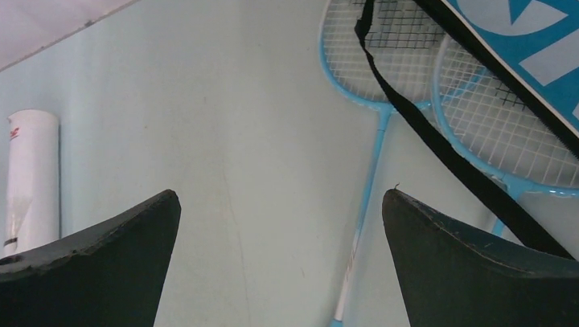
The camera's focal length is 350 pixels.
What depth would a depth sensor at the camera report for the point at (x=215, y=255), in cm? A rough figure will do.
Maybe 39 centimeters.

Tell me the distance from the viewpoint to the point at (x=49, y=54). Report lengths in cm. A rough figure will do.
Somewhere near 66 centimeters.

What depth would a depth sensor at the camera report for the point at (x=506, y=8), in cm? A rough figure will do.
Roughly 30 centimeters.

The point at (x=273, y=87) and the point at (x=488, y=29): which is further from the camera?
The point at (x=273, y=87), it's more distant.

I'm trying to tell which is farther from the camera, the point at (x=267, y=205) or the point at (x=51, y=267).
The point at (x=267, y=205), by depth.

